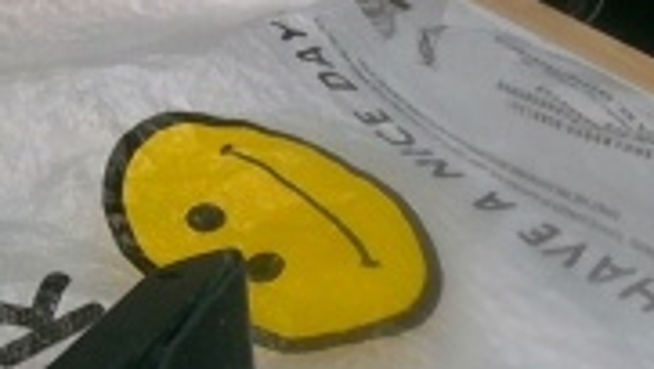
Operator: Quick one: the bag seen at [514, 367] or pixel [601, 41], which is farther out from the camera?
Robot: Checking pixel [601, 41] against the bag seen at [514, 367], the farther from the camera turns out to be pixel [601, 41].
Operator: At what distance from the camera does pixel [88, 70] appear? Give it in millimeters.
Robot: Relative to the camera, pixel [88, 70] sits at a depth of 356 millimetres.
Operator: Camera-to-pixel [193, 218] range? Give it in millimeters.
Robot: From where the picture was taken, pixel [193, 218] is about 253 millimetres away.
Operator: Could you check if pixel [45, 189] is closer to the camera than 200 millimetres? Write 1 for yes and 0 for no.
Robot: 0
